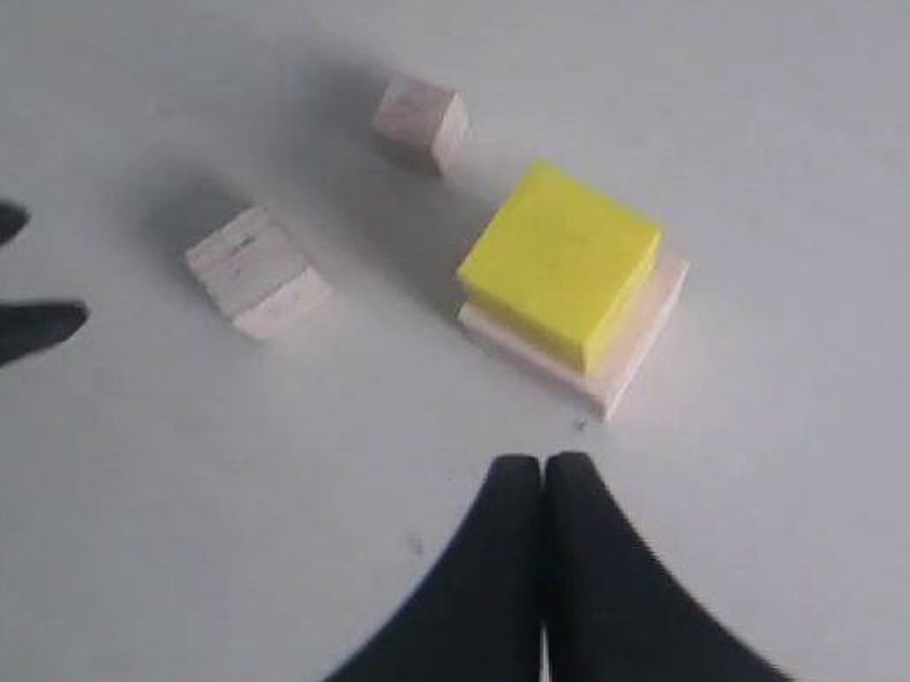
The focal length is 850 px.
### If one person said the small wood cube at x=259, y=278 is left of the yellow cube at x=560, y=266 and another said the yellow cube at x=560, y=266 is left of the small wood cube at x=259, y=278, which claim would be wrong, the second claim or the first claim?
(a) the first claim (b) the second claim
(b)

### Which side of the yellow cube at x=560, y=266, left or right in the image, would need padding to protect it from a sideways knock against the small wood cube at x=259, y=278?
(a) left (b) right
(a)

